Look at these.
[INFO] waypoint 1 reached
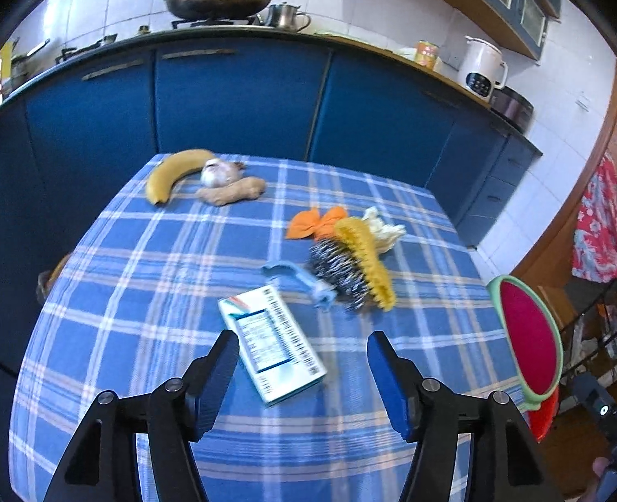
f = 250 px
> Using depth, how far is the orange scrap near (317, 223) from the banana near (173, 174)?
Just about 8.6 inches.
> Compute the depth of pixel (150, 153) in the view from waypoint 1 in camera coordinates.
About 18.8 inches.
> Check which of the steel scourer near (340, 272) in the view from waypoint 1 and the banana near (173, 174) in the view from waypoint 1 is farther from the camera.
The banana is the more distant one.
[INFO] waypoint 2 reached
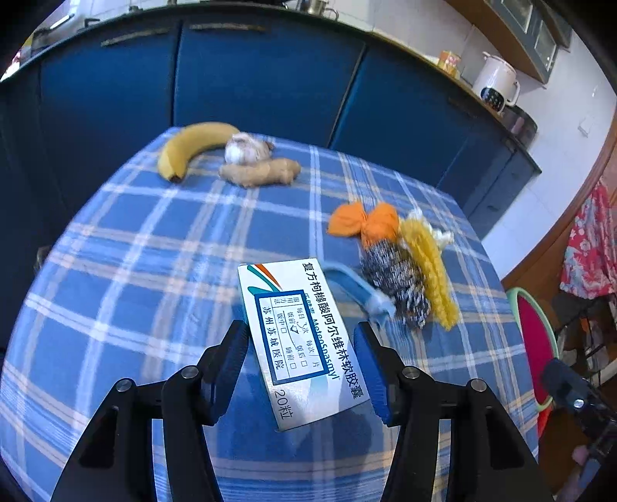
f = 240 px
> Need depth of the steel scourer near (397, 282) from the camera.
Roughly 6.7 inches from the viewpoint.
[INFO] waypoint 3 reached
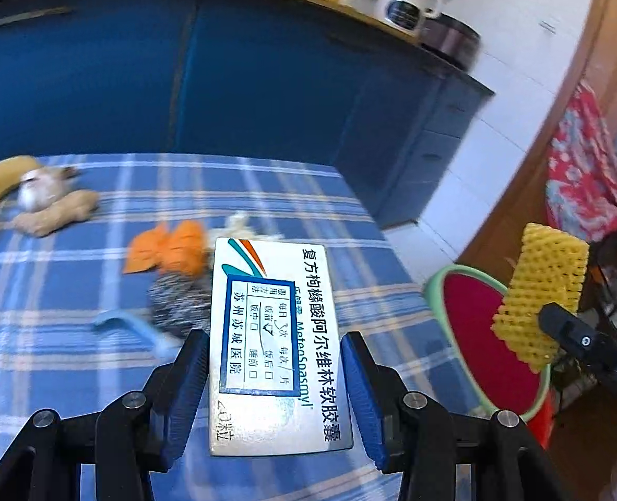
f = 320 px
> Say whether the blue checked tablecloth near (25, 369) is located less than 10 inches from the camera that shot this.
yep
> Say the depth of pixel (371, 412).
It's roughly 3.1 inches from the lens.
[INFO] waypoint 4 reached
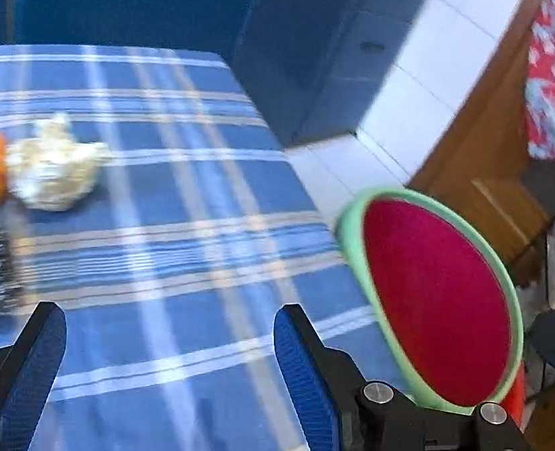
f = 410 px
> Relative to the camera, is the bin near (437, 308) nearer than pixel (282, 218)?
nope
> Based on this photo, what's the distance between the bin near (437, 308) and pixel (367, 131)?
Roughly 45.9 inches.
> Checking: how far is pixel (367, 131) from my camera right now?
The depth is 61.1 inches.
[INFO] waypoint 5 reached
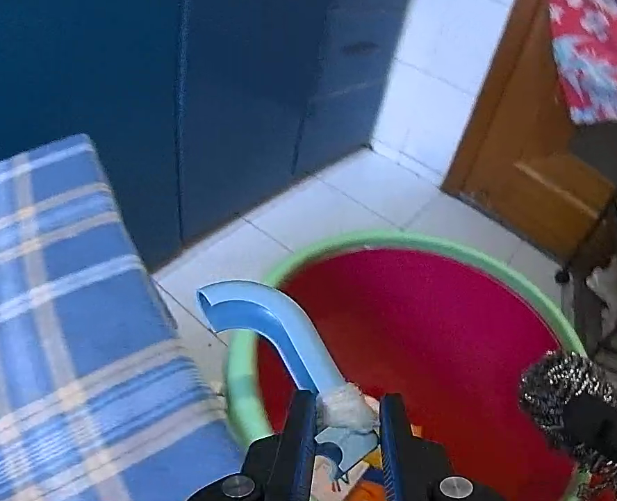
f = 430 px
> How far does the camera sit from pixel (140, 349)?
Close to 7.8 inches.
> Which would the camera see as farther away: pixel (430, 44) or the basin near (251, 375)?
pixel (430, 44)
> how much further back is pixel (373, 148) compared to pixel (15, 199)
The gap is 46.9 inches.
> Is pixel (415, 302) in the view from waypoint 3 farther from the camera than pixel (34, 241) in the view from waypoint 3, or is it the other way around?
I'd go with pixel (415, 302) in the view from waypoint 3.
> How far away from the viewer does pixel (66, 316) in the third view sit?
Close to 7.3 inches.
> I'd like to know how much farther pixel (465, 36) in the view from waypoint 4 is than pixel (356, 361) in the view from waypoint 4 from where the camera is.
About 36.1 inches further away.
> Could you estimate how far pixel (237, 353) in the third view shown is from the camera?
4.2 inches from the camera.
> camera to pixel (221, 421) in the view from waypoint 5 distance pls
About 7.0 inches from the camera.
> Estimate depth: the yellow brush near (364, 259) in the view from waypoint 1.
8.2 inches from the camera.
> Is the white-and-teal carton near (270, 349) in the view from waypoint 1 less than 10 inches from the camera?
yep
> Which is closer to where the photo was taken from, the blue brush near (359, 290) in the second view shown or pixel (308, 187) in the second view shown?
The blue brush near (359, 290) in the second view shown, it seems.
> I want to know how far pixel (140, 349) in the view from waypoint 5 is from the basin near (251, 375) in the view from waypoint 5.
approx 2.2 inches
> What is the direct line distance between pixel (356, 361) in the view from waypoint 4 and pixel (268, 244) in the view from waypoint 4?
About 3.8 inches, straight-line.
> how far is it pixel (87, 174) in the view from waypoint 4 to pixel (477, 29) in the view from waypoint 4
Roughly 52.5 inches.
